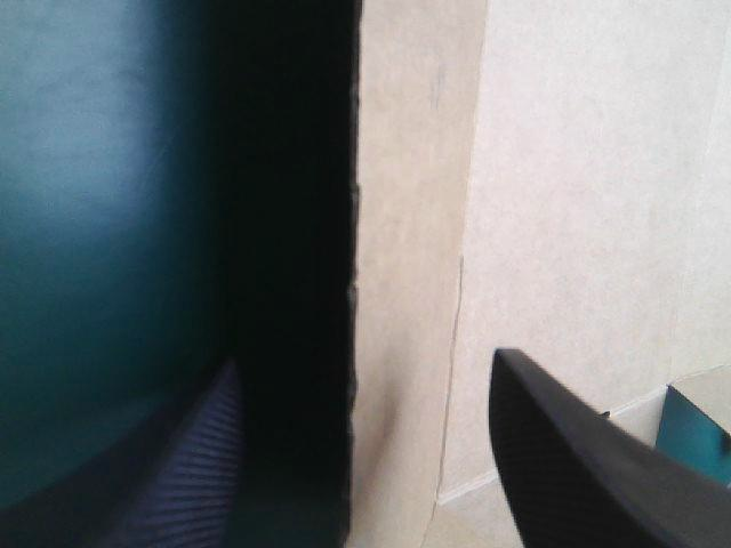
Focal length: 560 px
the spot at pixel (509,381) camera depth	10.4 cm
nearest to cam (the spot at pixel (552,30)|the spot at pixel (653,53))	The spot at pixel (552,30)
the spot at pixel (509,381)–the spot at pixel (31,61) distance	10.2 cm
depth order the spot at pixel (537,255) vs the spot at pixel (31,61) - farther	The spot at pixel (537,255)
the spot at pixel (585,167) depth (from camera)	20.5 cm
direct distance the spot at pixel (585,167)–the spot at pixel (653,53)	5.1 cm
